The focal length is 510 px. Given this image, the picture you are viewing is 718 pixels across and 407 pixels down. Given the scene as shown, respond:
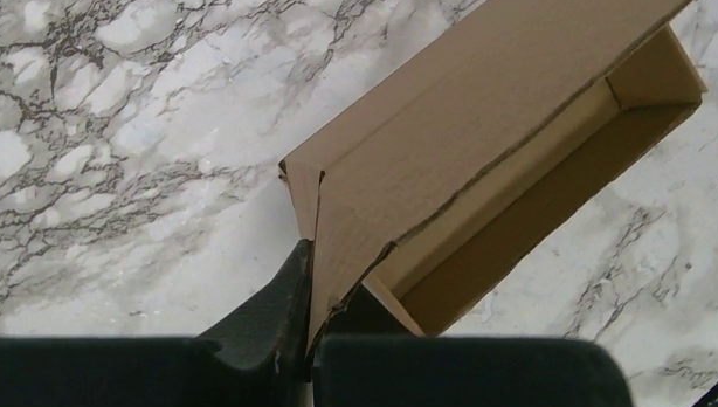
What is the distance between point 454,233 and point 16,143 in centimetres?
22.1

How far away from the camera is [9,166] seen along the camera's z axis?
0.24 m

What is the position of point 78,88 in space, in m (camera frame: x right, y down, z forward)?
(-0.137, -0.056, 0.241)

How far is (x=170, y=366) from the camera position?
1.30 inches

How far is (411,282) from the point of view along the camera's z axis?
0.858 ft

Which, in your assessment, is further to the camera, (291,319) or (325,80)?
(325,80)

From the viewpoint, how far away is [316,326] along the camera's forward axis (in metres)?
0.09

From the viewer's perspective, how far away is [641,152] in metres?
0.25

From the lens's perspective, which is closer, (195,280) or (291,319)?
(291,319)

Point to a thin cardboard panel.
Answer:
[455, 145]

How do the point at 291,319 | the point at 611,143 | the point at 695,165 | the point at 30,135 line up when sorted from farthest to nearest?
the point at 695,165, the point at 611,143, the point at 30,135, the point at 291,319

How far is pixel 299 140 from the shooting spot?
0.853 ft

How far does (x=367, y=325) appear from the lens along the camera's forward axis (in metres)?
0.08

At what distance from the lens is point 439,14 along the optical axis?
26.5cm

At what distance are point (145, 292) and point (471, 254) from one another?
0.17 metres

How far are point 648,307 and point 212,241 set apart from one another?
251 millimetres

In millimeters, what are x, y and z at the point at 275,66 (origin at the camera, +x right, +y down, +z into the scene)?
(-43, -70, 255)

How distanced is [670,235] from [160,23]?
304mm
